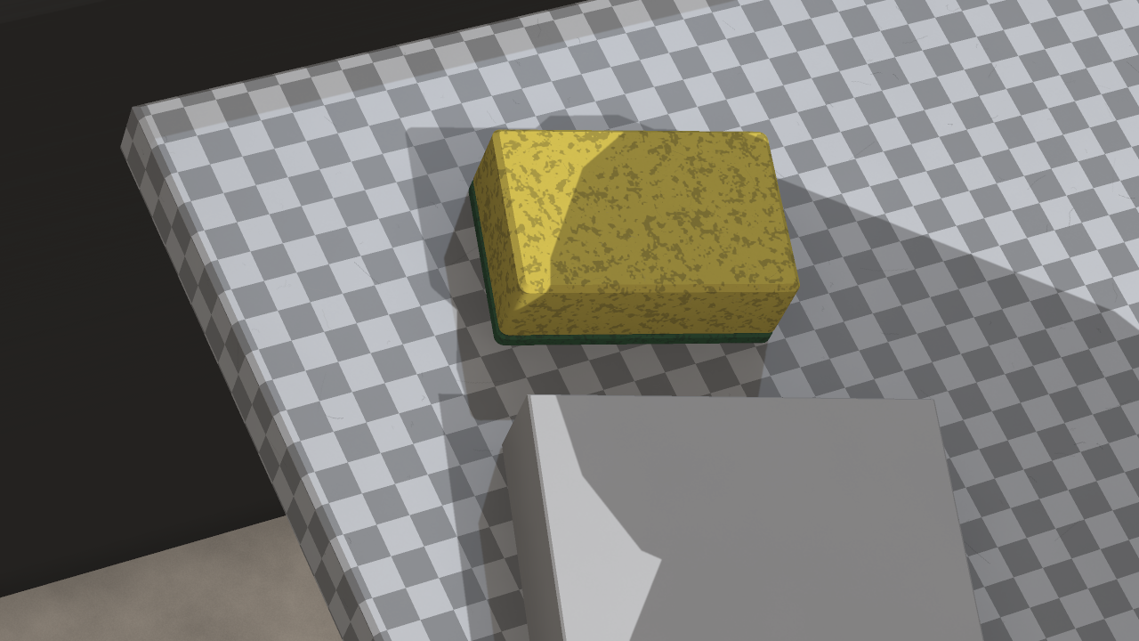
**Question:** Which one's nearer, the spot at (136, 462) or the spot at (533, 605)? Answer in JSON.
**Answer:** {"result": "spot at (533, 605)"}

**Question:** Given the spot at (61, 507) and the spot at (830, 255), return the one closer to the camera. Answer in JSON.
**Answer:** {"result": "spot at (830, 255)"}

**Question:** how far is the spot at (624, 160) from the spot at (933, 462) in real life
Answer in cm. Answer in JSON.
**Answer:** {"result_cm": 15}

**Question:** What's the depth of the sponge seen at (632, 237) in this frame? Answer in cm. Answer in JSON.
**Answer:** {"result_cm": 130}

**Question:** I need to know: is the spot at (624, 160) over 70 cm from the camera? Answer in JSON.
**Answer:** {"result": true}

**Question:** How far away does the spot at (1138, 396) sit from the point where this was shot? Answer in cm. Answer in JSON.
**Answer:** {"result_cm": 136}

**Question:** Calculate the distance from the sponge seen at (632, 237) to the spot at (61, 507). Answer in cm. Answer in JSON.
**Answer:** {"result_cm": 80}

